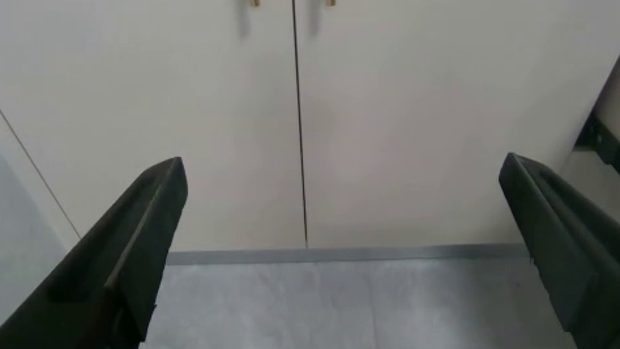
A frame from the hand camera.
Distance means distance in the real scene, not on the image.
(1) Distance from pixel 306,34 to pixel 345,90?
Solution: 8.8 centimetres
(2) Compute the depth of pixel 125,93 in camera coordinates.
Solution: 52.9 centimetres
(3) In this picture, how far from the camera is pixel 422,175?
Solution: 63.7 centimetres
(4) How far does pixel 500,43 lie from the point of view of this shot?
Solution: 49.8 centimetres
